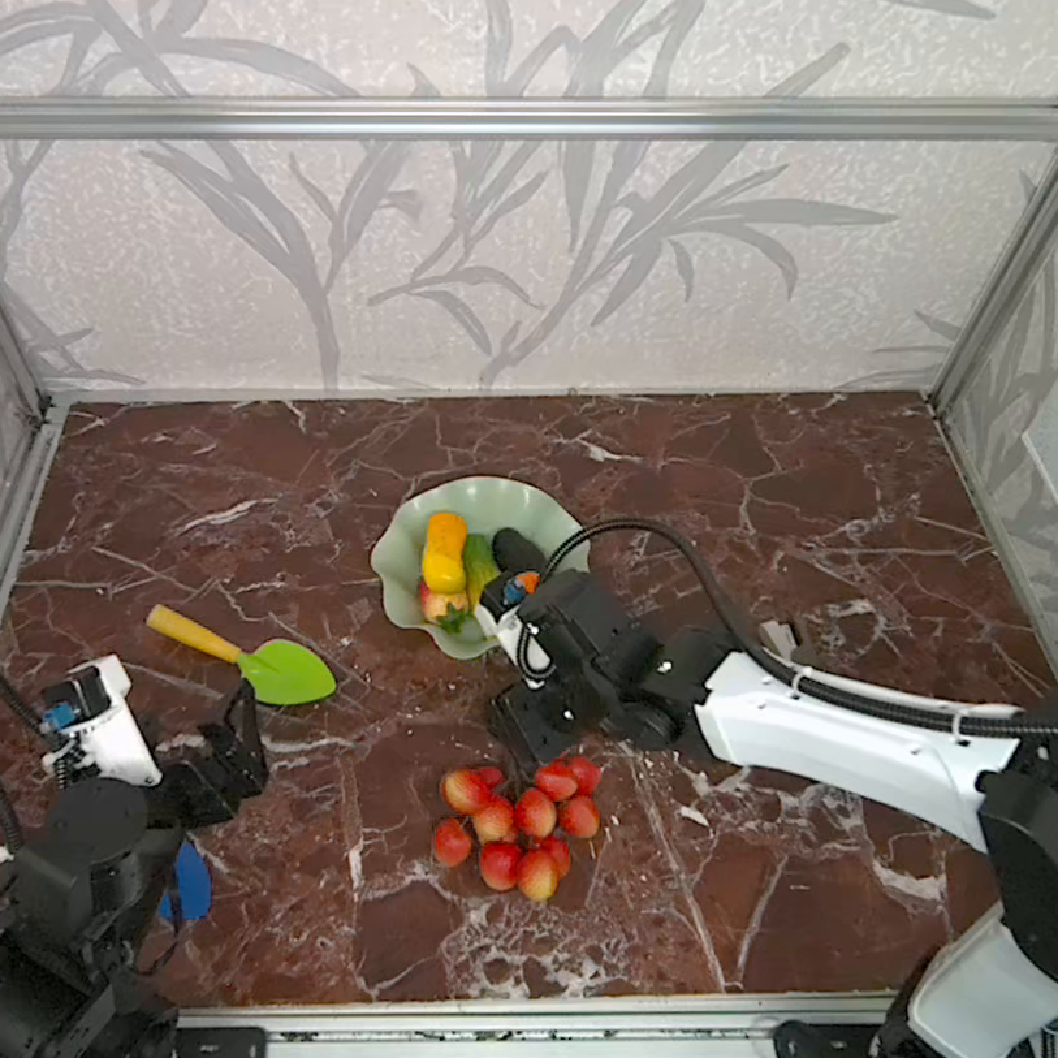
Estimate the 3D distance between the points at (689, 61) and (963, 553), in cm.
62.4
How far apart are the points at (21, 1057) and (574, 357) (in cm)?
95.1
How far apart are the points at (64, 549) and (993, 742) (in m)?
0.939
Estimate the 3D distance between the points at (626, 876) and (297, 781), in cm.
31.6
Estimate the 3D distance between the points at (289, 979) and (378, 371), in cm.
71.9
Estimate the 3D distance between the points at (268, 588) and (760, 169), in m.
0.707
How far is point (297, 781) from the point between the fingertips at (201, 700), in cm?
20.4
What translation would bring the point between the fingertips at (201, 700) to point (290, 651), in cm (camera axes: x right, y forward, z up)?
3.0, 24.5, -0.5
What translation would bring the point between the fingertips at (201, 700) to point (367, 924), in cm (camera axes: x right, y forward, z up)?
12.4, 8.0, -21.3
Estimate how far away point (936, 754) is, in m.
0.495
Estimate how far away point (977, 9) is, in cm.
90.6
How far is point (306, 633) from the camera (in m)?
1.017
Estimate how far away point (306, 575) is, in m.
1.069
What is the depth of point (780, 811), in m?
0.900
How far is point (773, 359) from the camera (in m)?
1.252
